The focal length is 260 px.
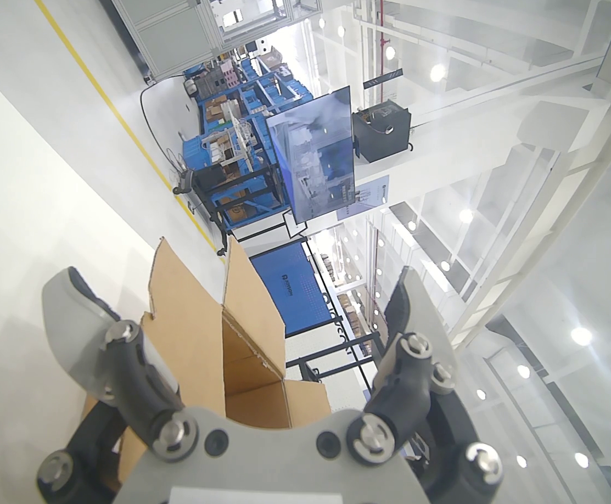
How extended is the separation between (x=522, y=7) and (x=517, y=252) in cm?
335.2

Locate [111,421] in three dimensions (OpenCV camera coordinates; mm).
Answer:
(-61, 54, 72)

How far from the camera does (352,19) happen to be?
15.911 feet

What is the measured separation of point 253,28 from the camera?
2.890m

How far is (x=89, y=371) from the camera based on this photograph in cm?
7.2

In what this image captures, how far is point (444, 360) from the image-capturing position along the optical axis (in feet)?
0.281

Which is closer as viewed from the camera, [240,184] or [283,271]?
[240,184]

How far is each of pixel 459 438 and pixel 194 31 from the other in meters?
3.546

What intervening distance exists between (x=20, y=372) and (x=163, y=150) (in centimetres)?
277.5

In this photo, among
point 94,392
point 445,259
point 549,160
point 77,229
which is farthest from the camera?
point 445,259

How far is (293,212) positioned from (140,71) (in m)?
2.280

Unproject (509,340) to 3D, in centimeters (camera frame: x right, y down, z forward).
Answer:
(396.9, 170.9, 533.9)

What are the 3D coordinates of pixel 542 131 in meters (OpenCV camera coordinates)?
(3.285, -1.671, 3.813)

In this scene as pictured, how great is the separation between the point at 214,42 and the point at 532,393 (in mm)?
7386

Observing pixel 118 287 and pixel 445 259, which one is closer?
pixel 118 287

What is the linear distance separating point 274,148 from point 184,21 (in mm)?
1508

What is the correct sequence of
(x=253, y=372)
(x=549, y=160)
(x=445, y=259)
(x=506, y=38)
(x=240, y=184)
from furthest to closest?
(x=445, y=259), (x=549, y=160), (x=506, y=38), (x=240, y=184), (x=253, y=372)

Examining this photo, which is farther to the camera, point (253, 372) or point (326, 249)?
point (326, 249)

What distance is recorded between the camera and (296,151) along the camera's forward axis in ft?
9.805

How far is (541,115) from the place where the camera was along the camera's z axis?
3765 mm

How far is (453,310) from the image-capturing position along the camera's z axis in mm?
5694

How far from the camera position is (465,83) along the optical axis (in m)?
4.251

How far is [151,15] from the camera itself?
2264 millimetres
